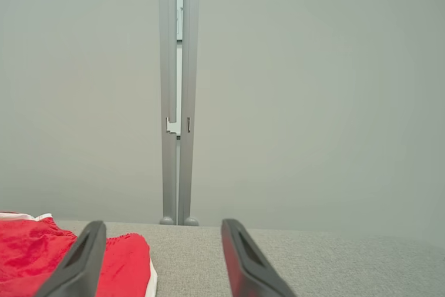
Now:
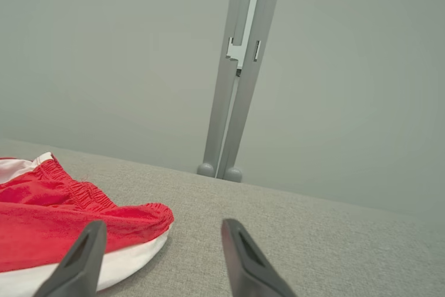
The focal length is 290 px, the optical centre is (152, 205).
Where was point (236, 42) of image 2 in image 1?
[172, 120]
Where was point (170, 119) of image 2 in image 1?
[130, 184]
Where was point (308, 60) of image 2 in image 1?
[228, 127]
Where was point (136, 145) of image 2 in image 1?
[104, 210]
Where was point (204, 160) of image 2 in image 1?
[163, 215]
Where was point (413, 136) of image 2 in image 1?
[322, 172]
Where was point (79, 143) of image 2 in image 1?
[53, 215]
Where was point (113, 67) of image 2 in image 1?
[76, 149]
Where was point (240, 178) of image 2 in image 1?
[197, 224]
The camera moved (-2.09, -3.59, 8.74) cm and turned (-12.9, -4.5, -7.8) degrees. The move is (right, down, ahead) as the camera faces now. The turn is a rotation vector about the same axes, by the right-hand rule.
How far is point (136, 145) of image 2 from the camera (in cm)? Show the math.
Match in image 1: (104, 210)
Lens distortion: small
With the camera's turn undone = (104, 210) rotated by (12.9, 4.5, 7.8) degrees = (131, 139)
Shift in y = 139 - 145 = -6 px, too small to triangulate
Depth: about 71.0 cm
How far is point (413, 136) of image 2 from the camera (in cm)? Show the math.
Match in image 1: (322, 172)
Lens distortion: too large to triangulate
Depth: about 52.5 cm
